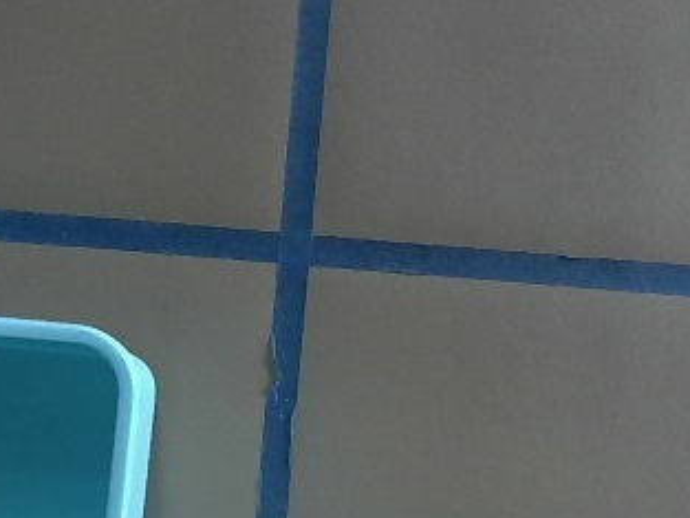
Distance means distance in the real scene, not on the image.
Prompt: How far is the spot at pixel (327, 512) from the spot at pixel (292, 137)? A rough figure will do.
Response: A straight line from the spot at pixel (327, 512) to the spot at pixel (292, 137) would be 12 centimetres long.

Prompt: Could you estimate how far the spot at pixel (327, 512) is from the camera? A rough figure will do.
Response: Seen from the camera, the spot at pixel (327, 512) lies at a depth of 33 centimetres.

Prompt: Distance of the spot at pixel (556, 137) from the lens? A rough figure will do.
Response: The z-distance from the camera to the spot at pixel (556, 137) is 34 centimetres.

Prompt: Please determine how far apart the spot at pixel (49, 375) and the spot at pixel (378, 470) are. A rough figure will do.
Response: The estimated distance from the spot at pixel (378, 470) to the spot at pixel (49, 375) is 11 centimetres.

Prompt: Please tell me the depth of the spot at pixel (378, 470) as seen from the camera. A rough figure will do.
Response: From the viewpoint of this photo, the spot at pixel (378, 470) is 33 centimetres away.

